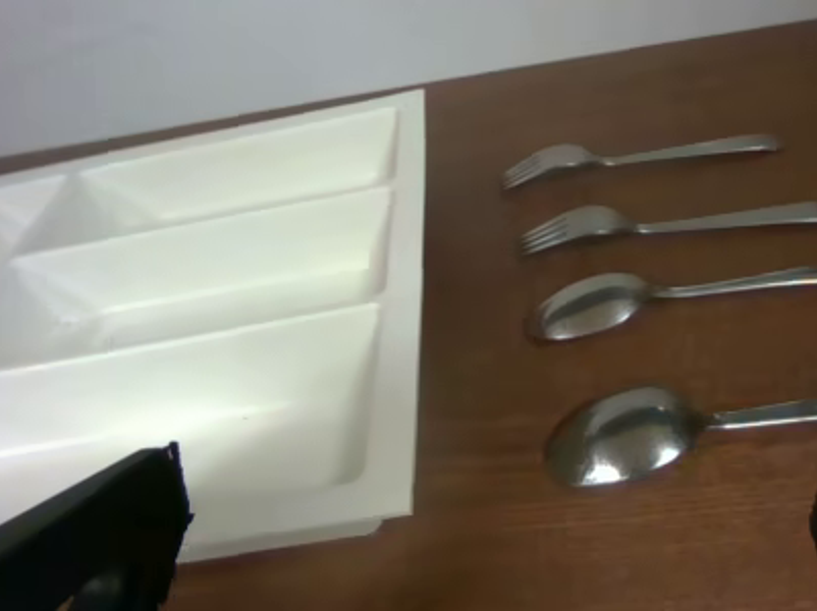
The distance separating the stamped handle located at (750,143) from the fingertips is 39.7 cm.
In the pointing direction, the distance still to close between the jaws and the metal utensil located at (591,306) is 22.6 cm.
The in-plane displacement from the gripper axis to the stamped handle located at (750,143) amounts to 16.8 cm right and 5.1 cm down.
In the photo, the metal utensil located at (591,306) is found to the right of the gripper.
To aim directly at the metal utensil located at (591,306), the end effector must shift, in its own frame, down.
